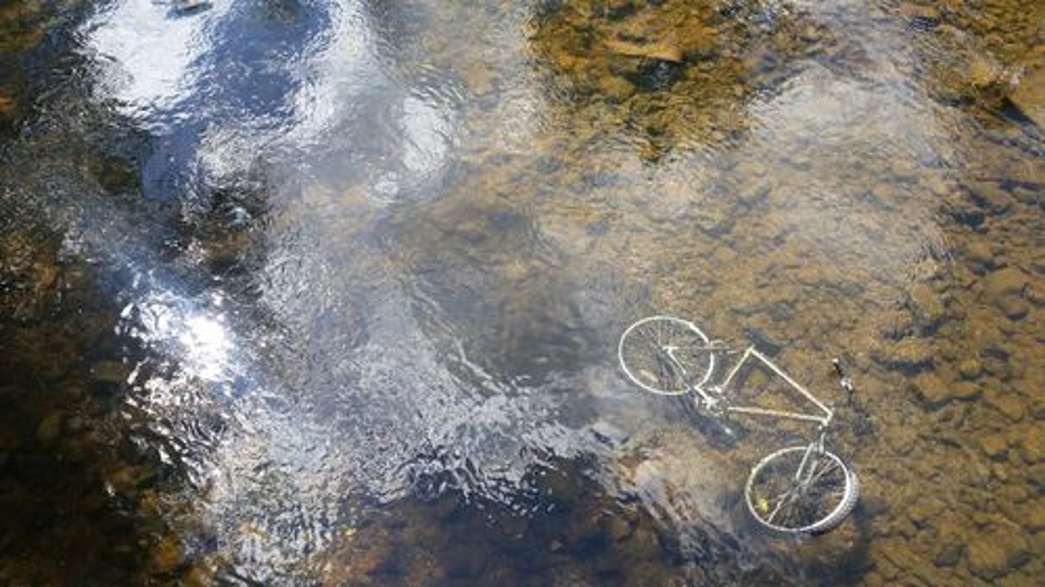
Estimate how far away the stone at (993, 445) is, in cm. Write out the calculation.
Edges: (978, 443), (1009, 443)
Actual size ≈ 30.2 cm
Apparent size = 1009 − 978 = 31 px
Focal length ≈ 720 px
Distance from the camera = focal length × actual size / apparent size = 720 × 30.2 / 31 = 701.4 cm
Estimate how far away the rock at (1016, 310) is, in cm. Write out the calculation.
Edges: (997, 306), (1031, 306)
Actual size ≈ 36.9 cm
Apparent size = 1031 − 997 = 34 px
Distance from the camera = focal length × actual size / apparent size = 720 × 36.9 / 34 = 781.4 cm
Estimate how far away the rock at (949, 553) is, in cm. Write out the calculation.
Edges: (935, 553), (964, 553)
Actual size ≈ 25.3 cm
Apparent size = 964 − 935 = 29 px
Distance from the camera = focal length × actual size / apparent size = 720 × 25.3 / 29 = 628.1 cm
